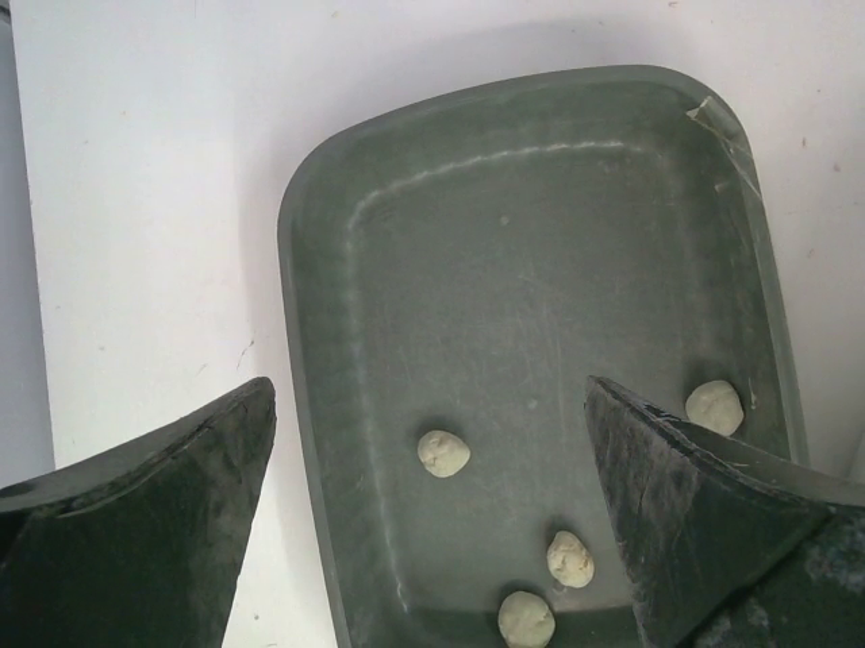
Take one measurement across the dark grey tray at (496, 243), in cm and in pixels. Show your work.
Real size ~ 25.8 cm
Opposite edges: (298, 404), (785, 329)
Size in pixels = sqrt((785 - 298)**2 + (404 - 329)**2) = 493 px
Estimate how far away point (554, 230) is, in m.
0.332
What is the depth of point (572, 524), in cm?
33.2
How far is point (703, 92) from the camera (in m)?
0.262
